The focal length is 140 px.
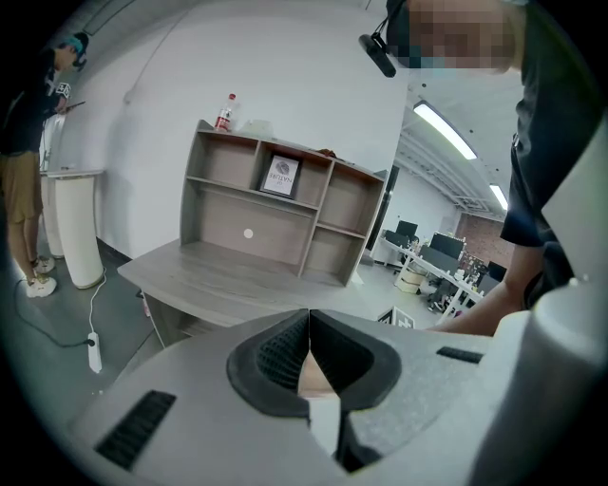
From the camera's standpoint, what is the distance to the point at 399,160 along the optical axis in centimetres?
274.1

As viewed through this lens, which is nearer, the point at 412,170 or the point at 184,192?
the point at 184,192

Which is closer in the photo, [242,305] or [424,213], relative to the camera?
[242,305]

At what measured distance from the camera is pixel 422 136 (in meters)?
1.735

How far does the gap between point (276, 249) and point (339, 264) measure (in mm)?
361

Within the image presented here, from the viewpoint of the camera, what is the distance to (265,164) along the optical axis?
606mm

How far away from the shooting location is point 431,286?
115.56 inches

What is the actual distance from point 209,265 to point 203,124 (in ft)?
2.065

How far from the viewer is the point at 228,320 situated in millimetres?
340

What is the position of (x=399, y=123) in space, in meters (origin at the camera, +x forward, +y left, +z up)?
(0.595, -0.534, 0.672)

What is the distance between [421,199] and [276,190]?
4.218m

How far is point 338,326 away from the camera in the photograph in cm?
7.9

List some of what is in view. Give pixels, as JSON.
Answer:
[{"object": "red bottle", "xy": [225, 112]}]

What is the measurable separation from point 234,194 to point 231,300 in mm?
502

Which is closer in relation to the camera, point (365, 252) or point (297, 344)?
point (297, 344)

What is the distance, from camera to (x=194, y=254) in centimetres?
56.1

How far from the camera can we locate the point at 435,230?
3397mm

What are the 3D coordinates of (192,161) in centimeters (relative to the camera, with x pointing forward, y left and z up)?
(49.5, 50.7, 35.6)
